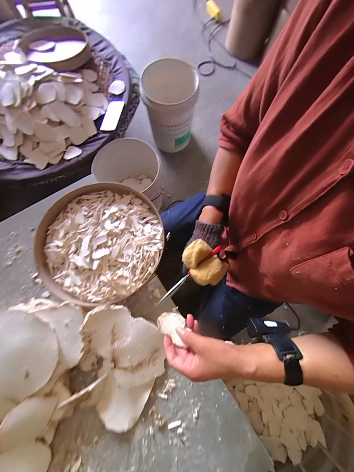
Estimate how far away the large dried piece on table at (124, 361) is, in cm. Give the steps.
Endpoints: (119, 305), (125, 432)
Real size ≈ 26.7 cm
Size in pixels = √((125 - 119)² + (432 - 305)²) = 127 px
Focal length ≈ 170 px
Distance = focal length · real size / size in pixels = 170 · 26.7 / 127 = 35.7 cm
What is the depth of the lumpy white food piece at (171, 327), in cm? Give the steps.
Endpoints: (177, 312), (177, 346)
Real size ≈ 6.7 cm
Size in pixels = 346 - 312 = 34 px
Distance = focal length · real size / size in pixels = 170 · 6.7 / 34 = 33.5 cm
